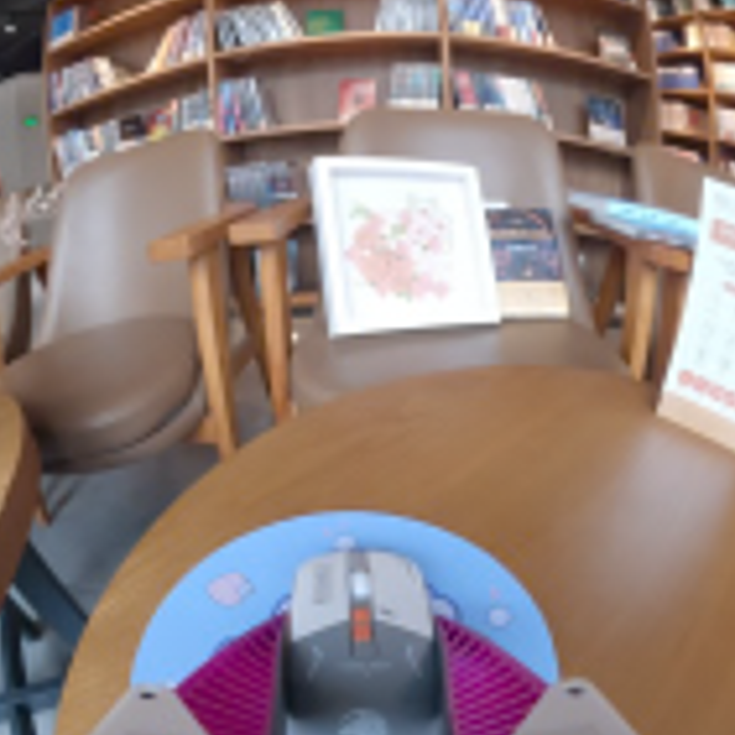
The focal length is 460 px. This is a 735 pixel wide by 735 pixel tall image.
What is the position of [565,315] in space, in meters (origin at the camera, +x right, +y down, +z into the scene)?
(0.355, -0.105, 0.770)

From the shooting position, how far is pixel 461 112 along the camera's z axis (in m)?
0.85

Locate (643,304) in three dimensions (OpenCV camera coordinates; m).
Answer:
(0.435, -0.117, 0.627)

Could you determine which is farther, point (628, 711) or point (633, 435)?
point (633, 435)

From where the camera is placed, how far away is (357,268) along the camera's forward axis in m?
0.70

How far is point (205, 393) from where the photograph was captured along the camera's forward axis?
73.2cm

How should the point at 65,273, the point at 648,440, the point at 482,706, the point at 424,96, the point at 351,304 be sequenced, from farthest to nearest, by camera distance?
the point at 424,96 > the point at 65,273 > the point at 351,304 > the point at 648,440 > the point at 482,706

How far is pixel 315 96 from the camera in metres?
1.72

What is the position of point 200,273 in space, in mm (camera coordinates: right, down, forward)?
(-248, -148, 648)

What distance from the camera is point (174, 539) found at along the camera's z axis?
0.799 ft

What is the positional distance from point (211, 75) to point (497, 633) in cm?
193.2

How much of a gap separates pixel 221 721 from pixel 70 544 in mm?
1092

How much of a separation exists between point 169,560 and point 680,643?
11.51 inches

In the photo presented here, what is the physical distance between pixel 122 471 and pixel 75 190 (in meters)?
0.76

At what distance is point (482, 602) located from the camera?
203mm

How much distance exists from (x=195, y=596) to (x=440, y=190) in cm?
71.9

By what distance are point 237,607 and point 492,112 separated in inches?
39.46

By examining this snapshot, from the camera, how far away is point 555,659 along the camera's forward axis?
0.17 meters

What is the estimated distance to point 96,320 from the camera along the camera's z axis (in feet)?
3.01

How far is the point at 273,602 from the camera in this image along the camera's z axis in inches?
8.09

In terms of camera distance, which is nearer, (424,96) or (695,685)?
(695,685)

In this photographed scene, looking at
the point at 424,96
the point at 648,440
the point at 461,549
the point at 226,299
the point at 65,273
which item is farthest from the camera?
the point at 424,96

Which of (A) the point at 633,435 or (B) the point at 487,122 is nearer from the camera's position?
(A) the point at 633,435
